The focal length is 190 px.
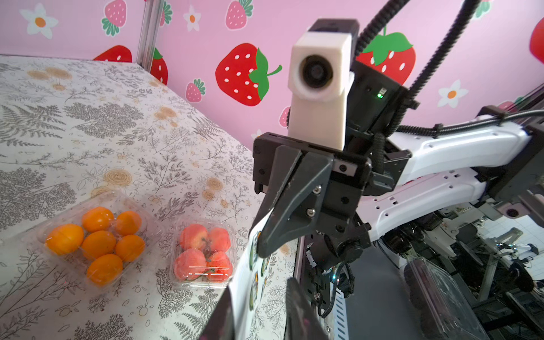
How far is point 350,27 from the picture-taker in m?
0.12

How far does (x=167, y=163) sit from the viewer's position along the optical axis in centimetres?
41.0

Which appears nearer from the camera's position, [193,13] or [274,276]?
[274,276]

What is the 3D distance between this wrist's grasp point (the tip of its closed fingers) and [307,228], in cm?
5.9

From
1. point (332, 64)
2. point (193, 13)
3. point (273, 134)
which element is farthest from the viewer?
point (193, 13)

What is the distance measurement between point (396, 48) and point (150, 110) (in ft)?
2.12

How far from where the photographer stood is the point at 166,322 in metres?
0.23

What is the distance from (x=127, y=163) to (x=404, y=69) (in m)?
0.67

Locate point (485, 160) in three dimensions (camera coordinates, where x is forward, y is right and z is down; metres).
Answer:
(0.272, 0.316, -0.020)

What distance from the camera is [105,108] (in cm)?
42.3

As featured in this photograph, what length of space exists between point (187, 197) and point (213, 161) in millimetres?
141

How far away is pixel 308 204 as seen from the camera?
5.63 inches

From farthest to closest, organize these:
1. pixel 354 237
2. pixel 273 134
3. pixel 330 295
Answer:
pixel 330 295 > pixel 354 237 > pixel 273 134

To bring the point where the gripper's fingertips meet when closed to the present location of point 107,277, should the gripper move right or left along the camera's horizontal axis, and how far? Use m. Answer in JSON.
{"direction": "left", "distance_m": 0.179}

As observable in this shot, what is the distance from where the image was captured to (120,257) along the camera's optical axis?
0.767ft

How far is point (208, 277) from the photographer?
27.0 cm

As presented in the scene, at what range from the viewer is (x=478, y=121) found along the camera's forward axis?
26.4 cm

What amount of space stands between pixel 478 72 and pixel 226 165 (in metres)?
0.64

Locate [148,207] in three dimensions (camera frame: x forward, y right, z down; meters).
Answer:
(0.321, -0.197, 0.049)

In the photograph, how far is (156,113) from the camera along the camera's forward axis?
51.0 centimetres

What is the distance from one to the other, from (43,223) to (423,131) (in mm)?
485

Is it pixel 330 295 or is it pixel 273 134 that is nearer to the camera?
pixel 273 134

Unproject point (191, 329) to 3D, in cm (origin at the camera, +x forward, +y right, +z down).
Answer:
(24.0, -9.3, 18.2)

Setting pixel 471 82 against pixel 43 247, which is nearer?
pixel 43 247

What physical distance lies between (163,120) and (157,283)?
0.39 metres

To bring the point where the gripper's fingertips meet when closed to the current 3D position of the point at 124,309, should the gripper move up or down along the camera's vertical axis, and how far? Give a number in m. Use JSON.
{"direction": "down", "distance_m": 0.095}

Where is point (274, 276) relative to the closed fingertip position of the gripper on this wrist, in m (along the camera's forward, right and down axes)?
(0.261, 0.016, 0.125)
